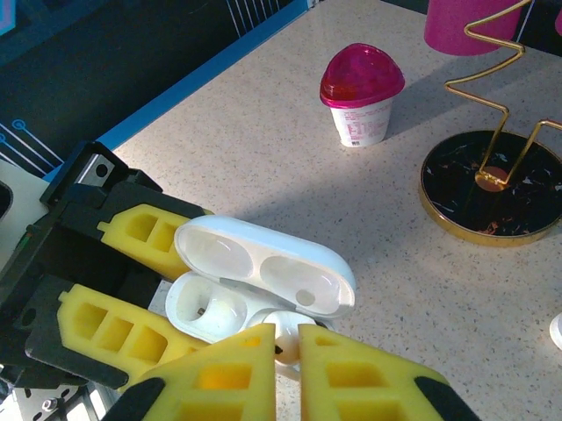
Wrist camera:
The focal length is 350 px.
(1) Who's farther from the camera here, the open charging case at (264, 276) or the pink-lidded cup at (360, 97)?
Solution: the pink-lidded cup
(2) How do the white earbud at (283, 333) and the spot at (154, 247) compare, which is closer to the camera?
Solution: the white earbud at (283, 333)
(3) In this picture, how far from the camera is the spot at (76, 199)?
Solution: around 13.4 centimetres
